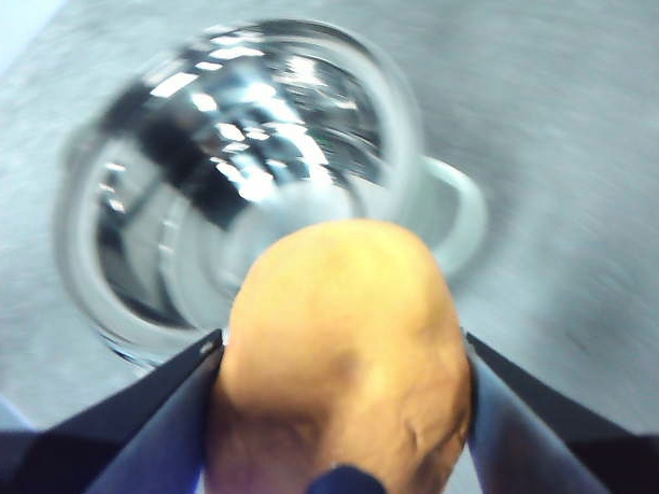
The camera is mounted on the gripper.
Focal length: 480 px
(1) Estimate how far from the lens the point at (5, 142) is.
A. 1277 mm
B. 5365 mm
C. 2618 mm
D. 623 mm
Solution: D
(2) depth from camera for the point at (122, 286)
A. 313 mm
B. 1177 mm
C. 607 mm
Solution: A
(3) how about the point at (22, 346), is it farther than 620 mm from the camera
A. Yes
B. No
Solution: B
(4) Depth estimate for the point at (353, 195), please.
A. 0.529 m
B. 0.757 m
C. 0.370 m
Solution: C
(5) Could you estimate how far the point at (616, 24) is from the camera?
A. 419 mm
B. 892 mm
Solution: A
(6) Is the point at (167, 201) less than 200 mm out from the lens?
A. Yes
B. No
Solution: B
